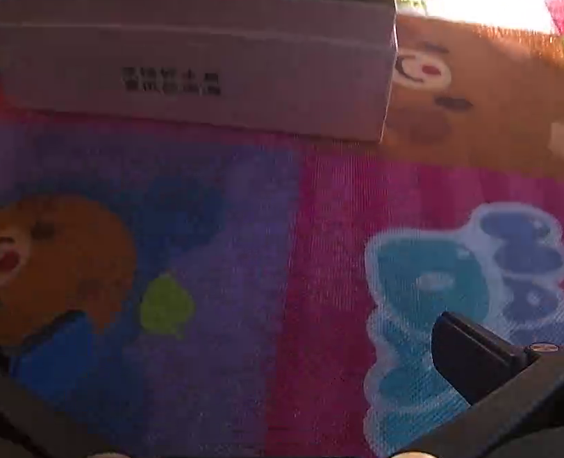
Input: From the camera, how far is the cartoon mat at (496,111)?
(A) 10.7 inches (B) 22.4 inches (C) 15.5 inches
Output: A
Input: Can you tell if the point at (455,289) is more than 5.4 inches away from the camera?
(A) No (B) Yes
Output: B
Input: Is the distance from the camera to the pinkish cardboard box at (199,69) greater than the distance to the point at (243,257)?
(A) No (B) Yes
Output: B
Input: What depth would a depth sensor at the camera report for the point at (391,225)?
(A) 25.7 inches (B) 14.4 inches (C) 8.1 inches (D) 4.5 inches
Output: C
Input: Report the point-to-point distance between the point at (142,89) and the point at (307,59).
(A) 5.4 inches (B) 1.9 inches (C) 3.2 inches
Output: C
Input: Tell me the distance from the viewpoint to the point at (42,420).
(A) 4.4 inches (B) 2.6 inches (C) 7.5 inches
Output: B
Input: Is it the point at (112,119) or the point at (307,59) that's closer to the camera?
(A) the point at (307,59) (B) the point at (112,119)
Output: A
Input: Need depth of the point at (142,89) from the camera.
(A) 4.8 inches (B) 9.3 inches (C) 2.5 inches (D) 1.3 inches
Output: B
